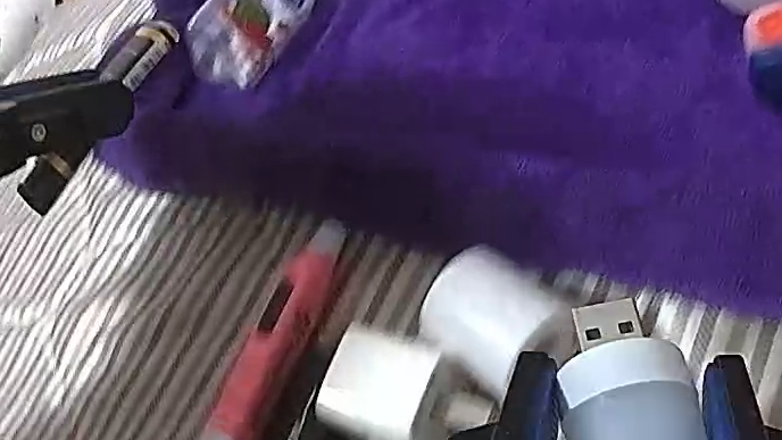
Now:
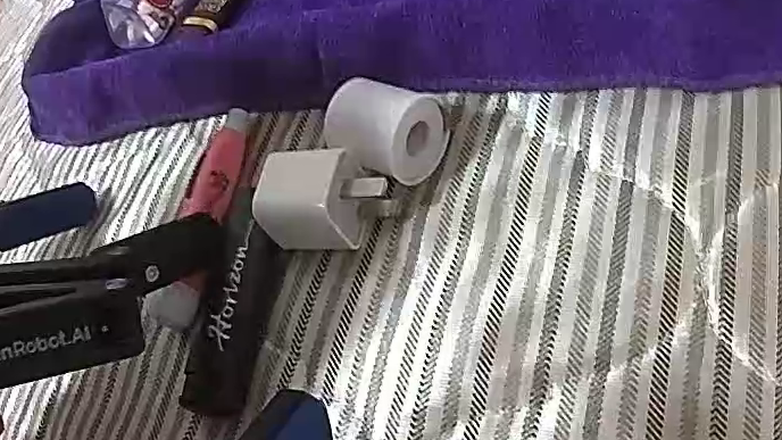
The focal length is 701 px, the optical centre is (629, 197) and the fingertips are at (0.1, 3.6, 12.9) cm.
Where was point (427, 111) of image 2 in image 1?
[558, 327]
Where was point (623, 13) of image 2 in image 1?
out of view
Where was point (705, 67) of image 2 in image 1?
out of view
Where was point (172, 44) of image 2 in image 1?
[263, 101]
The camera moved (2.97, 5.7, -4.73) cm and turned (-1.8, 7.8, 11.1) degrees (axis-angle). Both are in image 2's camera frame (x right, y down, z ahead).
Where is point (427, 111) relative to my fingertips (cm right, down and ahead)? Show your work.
Match in image 1: (558, 327)
Lens distortion: small
With the camera's turn undone = (558, 327) rotated by (1.8, -7.8, -11.1) degrees = (486, 328)
Shift in y = 328 - 111 = 217 px
Pixels from centre = 328 - 197 = 131 px
Depth = (focal length · move down - pixels from centre · move ahead) / shift = (701 · 5.7 - 131 · (-4.73)) / 217 = (3995.7 - (-619.63)) / 217 = 4615.33 / 217 = 21.3 cm
Right of the camera ≈ -6.4 cm
Down from the camera ≈ -2.7 cm
Offset = (right, down, depth) - fingertips = (-6.4, -2.7, 21.3) - (0.1, 3.6, 12.9) = (-6.5, -6.3, 8.4) cm
Between the fingers? no
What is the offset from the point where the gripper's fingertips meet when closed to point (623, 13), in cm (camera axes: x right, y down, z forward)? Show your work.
Match in image 1: out of view, so can't triangulate
Depth by eye ≈ 21.1 cm
Right of the camera ≈ -0.2 cm
Down from the camera ≈ -5.7 cm
Offset = (right, down, depth) - fingertips = (-0.2, -5.7, 21.1) - (0.1, 3.6, 12.9) = (-0.3, -9.3, 8.2) cm
Between the fingers? no
